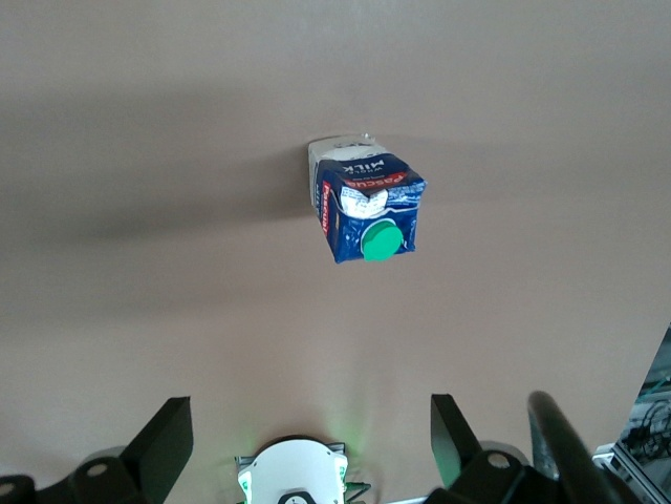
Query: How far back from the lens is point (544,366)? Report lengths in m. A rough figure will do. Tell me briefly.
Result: Relative to the camera, point (544,366) sits at a depth of 0.70m.
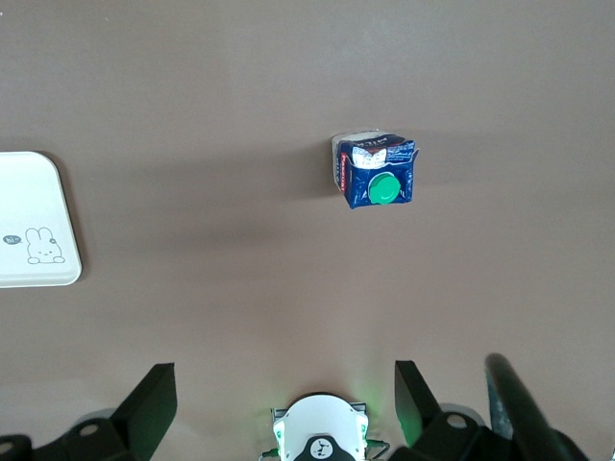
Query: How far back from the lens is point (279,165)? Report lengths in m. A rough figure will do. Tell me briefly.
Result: Relative to the camera, point (279,165) sits at a depth of 0.57m.
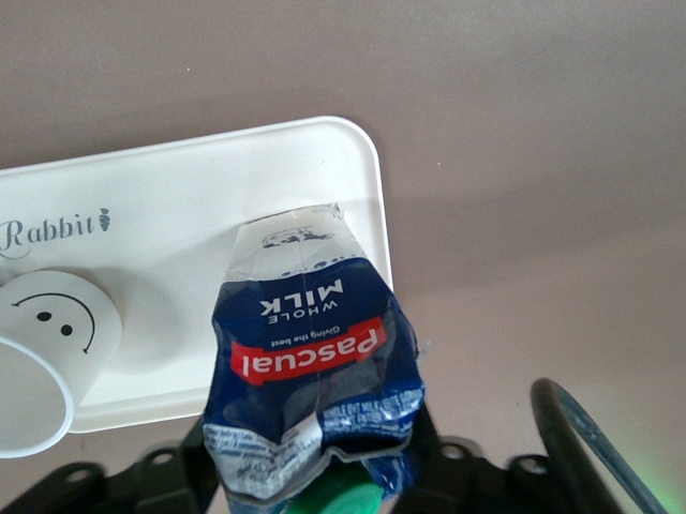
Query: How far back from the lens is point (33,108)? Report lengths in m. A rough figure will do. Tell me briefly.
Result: Relative to the camera, point (33,108) sits at a depth of 0.26m.
